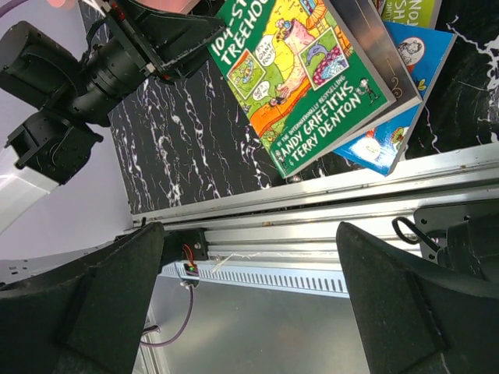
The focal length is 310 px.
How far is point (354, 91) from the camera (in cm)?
25.4
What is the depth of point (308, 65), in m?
0.276
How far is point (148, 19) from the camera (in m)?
0.310
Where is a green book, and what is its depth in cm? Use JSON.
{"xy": [307, 87], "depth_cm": 28.1}
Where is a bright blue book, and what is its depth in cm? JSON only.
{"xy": [423, 48], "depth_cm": 25.1}
